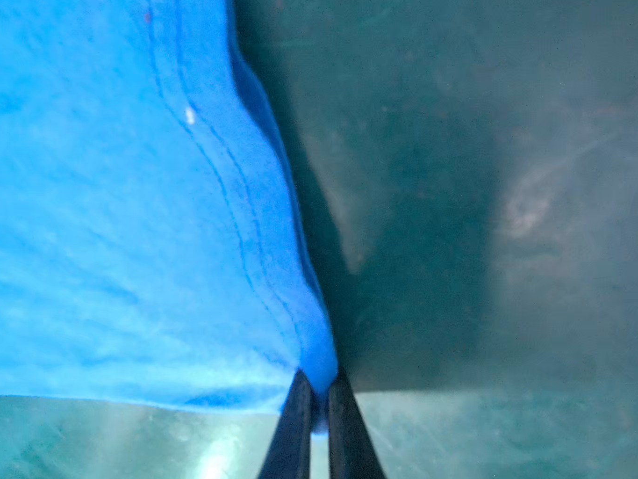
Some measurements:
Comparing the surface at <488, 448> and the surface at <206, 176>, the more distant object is the surface at <488, 448>.
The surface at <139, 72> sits 6.3 centimetres from the camera.
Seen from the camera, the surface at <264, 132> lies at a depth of 6.6 centimetres.
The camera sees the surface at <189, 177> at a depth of 7.4 centimetres.
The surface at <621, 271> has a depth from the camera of 6.8 centimetres.
